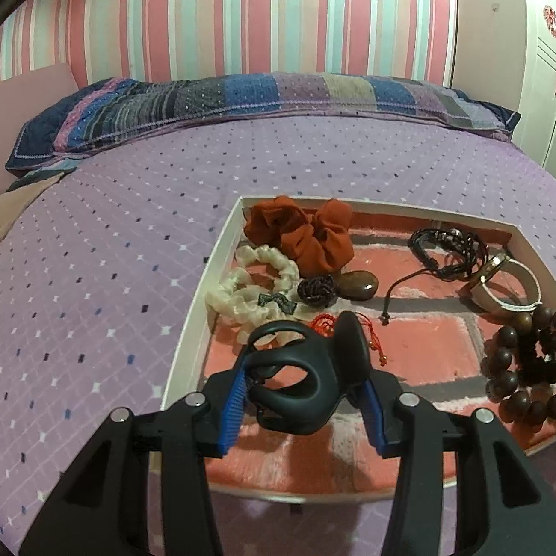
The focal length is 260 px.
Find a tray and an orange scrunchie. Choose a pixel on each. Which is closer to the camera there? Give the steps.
Tray: pixel (198, 295), depth ~ 16.1 cm
Orange scrunchie: pixel (300, 235), depth ~ 19.8 cm
Depths: 16.1 < 19.8
Closer: tray
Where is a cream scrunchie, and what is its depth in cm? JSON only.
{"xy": [253, 287], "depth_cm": 18.1}
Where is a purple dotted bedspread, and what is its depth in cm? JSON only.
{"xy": [87, 278], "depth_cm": 21.7}
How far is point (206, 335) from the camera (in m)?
0.169
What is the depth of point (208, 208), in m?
0.301
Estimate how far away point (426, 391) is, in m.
0.148
